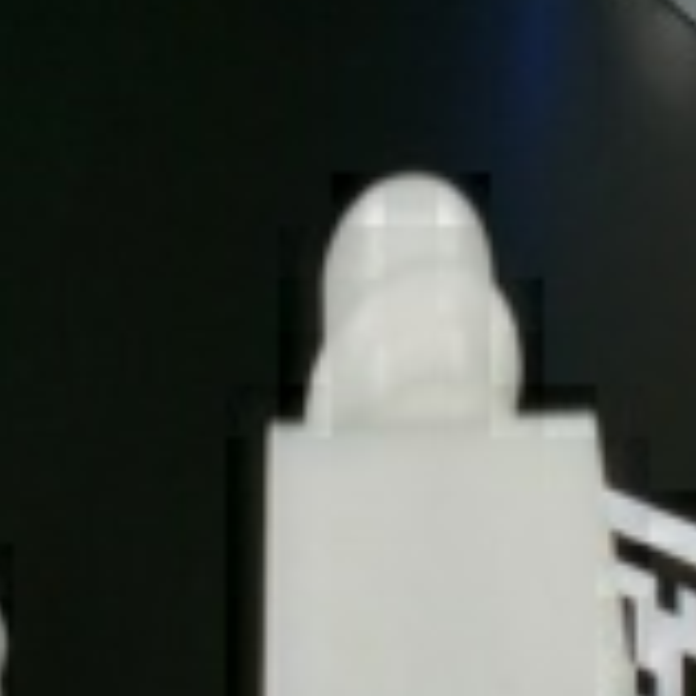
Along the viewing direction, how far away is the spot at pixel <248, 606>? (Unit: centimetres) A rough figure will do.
About 25 centimetres.
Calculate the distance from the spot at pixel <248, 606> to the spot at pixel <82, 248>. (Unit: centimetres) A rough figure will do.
Looks like 8 centimetres.
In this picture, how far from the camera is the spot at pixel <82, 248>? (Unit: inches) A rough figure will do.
Roughly 11 inches from the viewpoint.
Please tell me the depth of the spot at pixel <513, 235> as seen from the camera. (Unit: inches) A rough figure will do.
Its depth is about 13 inches.
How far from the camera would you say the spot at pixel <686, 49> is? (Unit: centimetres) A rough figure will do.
Close to 38 centimetres.
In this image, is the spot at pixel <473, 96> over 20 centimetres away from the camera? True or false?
true
